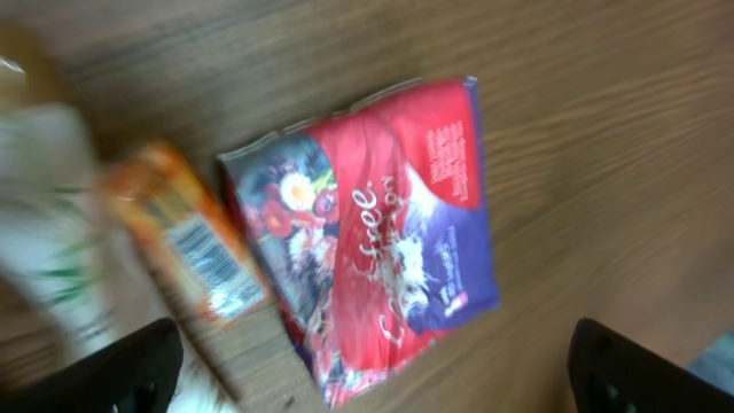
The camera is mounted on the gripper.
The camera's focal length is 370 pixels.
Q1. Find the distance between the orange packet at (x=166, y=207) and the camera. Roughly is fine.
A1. Its depth is about 12 cm.

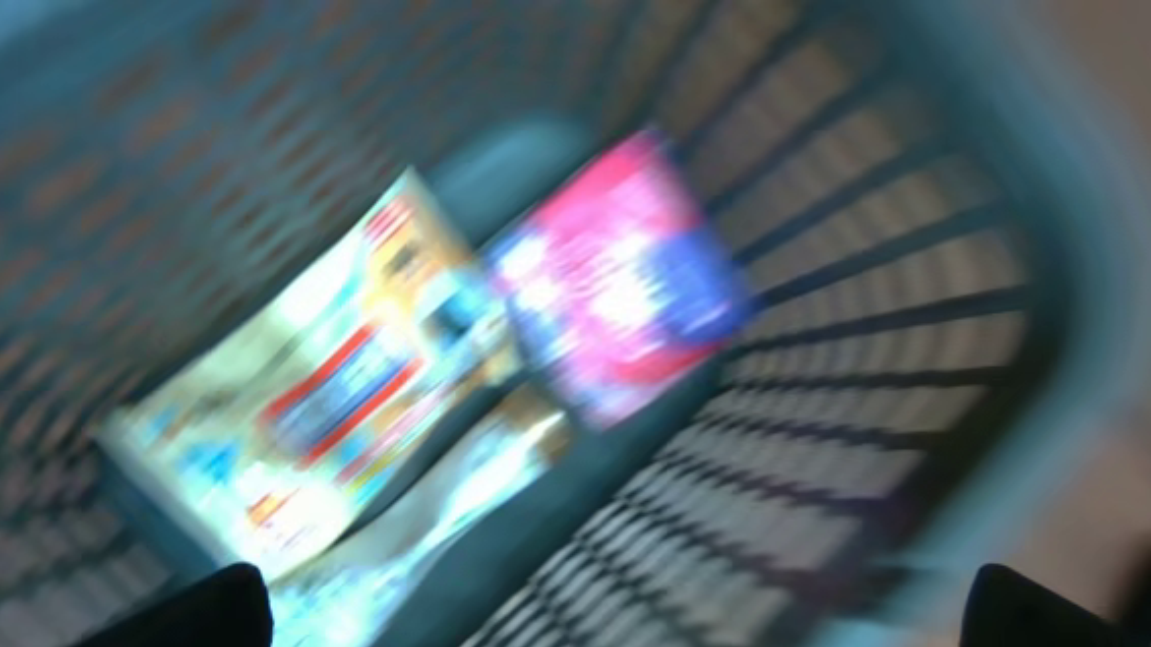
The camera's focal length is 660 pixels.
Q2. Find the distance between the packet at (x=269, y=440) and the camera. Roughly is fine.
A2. Its depth is about 36 cm.

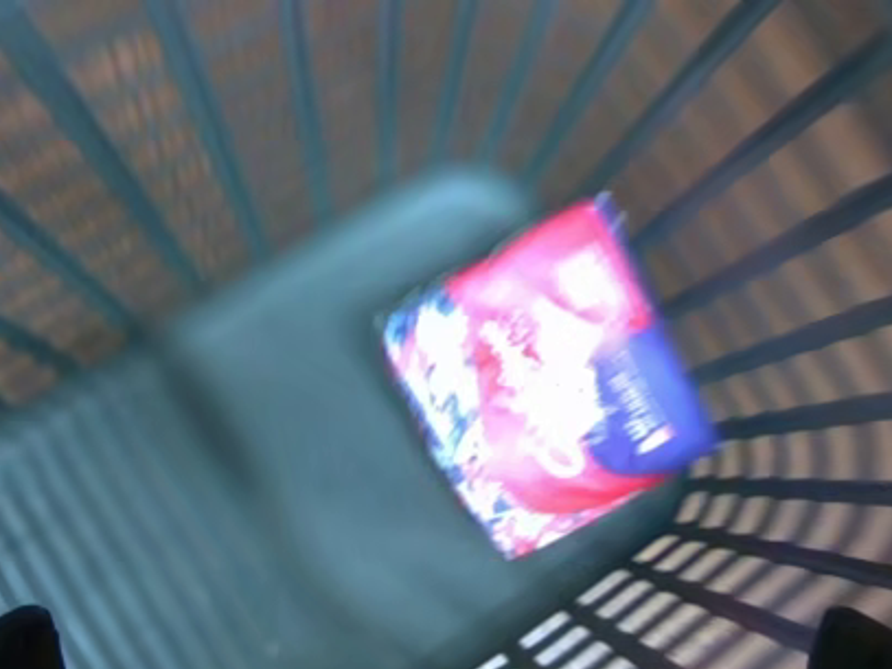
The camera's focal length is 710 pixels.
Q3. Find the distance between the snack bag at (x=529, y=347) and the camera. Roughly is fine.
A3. Its depth is about 32 cm.

